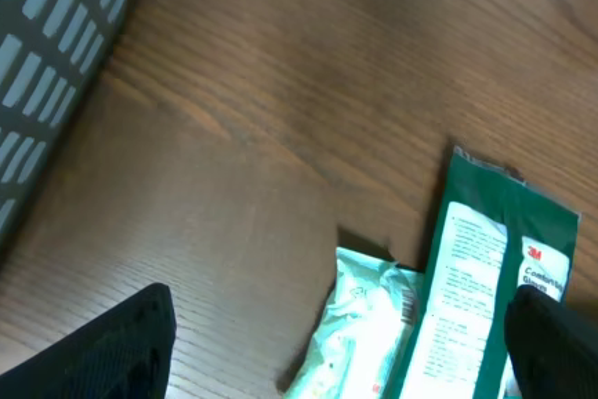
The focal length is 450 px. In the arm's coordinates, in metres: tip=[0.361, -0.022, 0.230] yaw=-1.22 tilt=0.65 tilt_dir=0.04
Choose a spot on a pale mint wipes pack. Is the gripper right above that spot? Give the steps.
Pale mint wipes pack: at (366, 325)
Where the gripper would land: (261, 249)
Offset right in the image ≈ 0.069 m
Offset up in the image ≈ -0.048 m
Image right, in the arm's axes = (cos(yaw), sin(yaw)) = (cos(-1.22), sin(-1.22)) = (0.344, -0.939)
Image up, in the arm's axes = (-sin(yaw), cos(yaw)) = (0.939, 0.344)
Move = offset right * image right + offset up * image up = 0.069 * (0.344, -0.939) + (-0.048) * (0.939, 0.344) = (-0.021, -0.081) m
Target = tip + move = (0.361, -0.022) + (-0.021, -0.081) = (0.340, -0.103) m
Distance to move = sqrt((-0.021)^2 + (-0.081)^2) = 0.084 m
Lined up (within 0.02 m)? 0.084 >= 0.02, so no
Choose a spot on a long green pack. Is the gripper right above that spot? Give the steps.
Long green pack: at (504, 240)
Where the gripper would land: (261, 249)
Offset right in the image ≈ 0.168 m
Offset up in the image ≈ 0.008 m
Image right, in the arm's axes = (cos(yaw), sin(yaw)) = (cos(-1.22), sin(-1.22)) = (0.344, -0.939)
Image up, in the arm's axes = (-sin(yaw), cos(yaw)) = (0.939, 0.344)
Move = offset right * image right + offset up * image up = 0.168 * (0.344, -0.939) + 0.008 * (0.939, 0.344) = (0.065, -0.155) m
Target = tip + move = (0.361, -0.022) + (0.065, -0.155) = (0.426, -0.177) m
Distance to move = sqrt(0.065^2 + (-0.155)^2) = 0.168 m
Lined up (within 0.02 m)? 0.168 >= 0.02, so no
